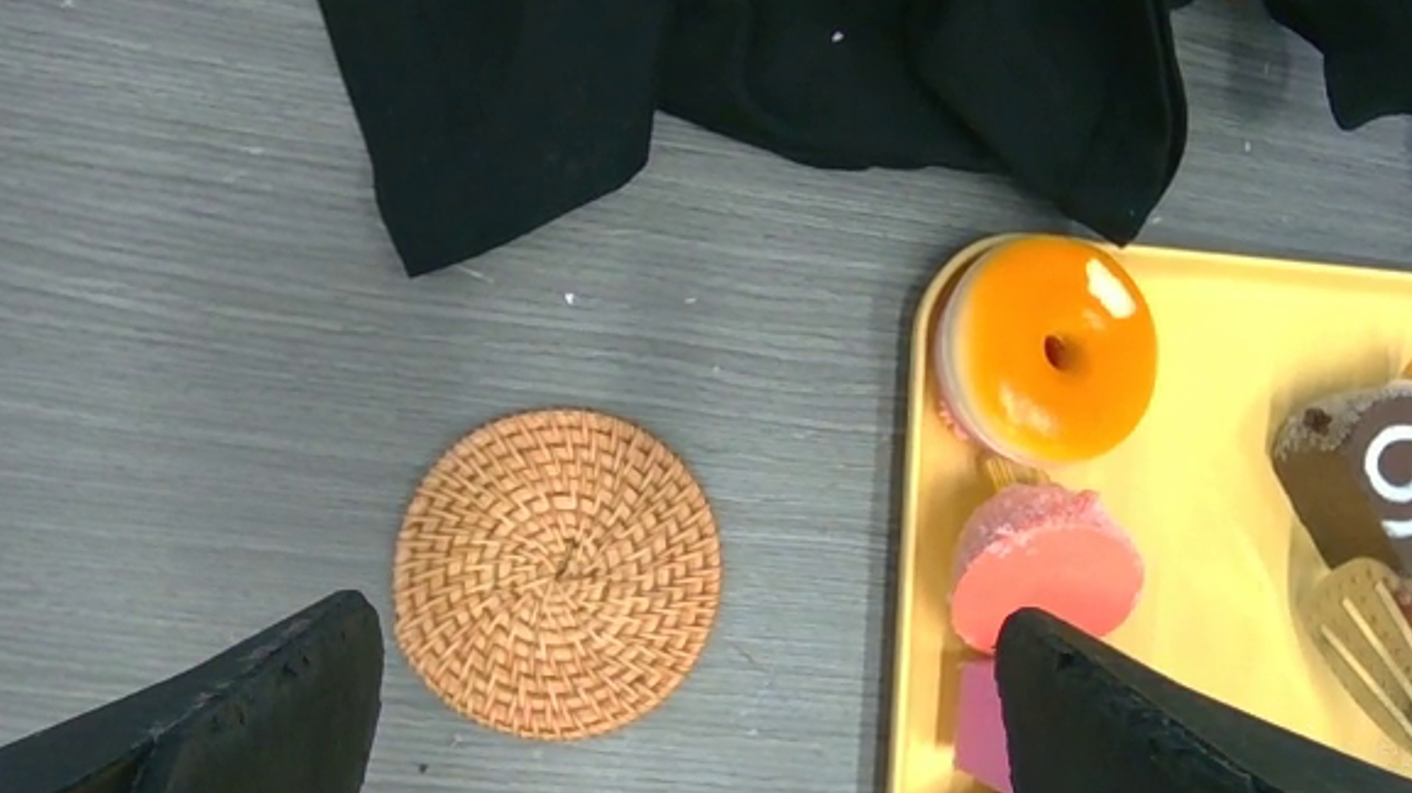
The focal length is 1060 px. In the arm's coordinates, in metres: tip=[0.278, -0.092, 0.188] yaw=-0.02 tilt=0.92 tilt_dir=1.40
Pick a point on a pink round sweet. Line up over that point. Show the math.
Pink round sweet: at (1048, 556)
Spot straight below the gripper: (579, 577)
Offset right in the image ≈ 0.128 m
Offset up in the image ≈ 0.007 m
Image right, in the arm's axes = (cos(yaw), sin(yaw)) = (cos(-0.02), sin(-0.02)) = (1.000, -0.020)
Image up, in the arm's axes = (-sin(yaw), cos(yaw)) = (0.020, 1.000)
Move = offset right × image right + offset up × image up = 0.128 × (1.000, -0.020) + 0.007 × (0.020, 1.000) = (0.128, 0.004) m
New position = tip + move = (0.278, -0.092) + (0.128, 0.004) = (0.406, -0.088) m
Distance to move = √(0.128² + 0.004²) = 0.128 m
Lined up already (within 0.02 m)? 0.128 ≥ 0.02, so no
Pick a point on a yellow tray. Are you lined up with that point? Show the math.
Yellow tray: at (1285, 334)
Spot straight below the gripper: (579, 577)
Offset right in the image ≈ 0.236 m
Offset up in the image ≈ 0.080 m
Image right, in the arm's axes = (cos(yaw), sin(yaw)) = (cos(-0.02), sin(-0.02)) = (1.000, -0.020)
Image up, in the arm's axes = (-sin(yaw), cos(yaw)) = (0.020, 1.000)
Move = offset right × image right + offset up × image up = 0.236 × (1.000, -0.020) + 0.080 × (0.020, 1.000) = (0.238, 0.075) m
New position = tip + move = (0.278, -0.092) + (0.238, 0.075) = (0.516, -0.017) m
Distance to move = √(0.238² + 0.075²) = 0.250 m
Lined up (within 0.02 m)? 0.250 ≥ 0.02, so no
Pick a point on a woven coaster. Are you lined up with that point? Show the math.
Woven coaster: at (559, 544)
Spot straight below the gripper: (579, 577)
Offset right in the image ≈ -0.006 m
Offset up in the image ≈ 0.010 m
Image right, in the arm's axes = (cos(yaw), sin(yaw)) = (cos(-0.02), sin(-0.02)) = (1.000, -0.020)
Image up, in the arm's axes = (-sin(yaw), cos(yaw)) = (0.020, 1.000)
Move = offset right × image right + offset up × image up = -0.006 × (1.000, -0.020) + 0.010 × (0.020, 1.000) = (-0.006, 0.010) m
New position = tip + move = (0.278, -0.092) + (-0.006, 0.010) = (0.272, -0.082) m
Distance to move = √((-0.006)² + 0.010²) = 0.012 m
Lined up (within 0.02 m)? 0.012 < 0.02, so yes
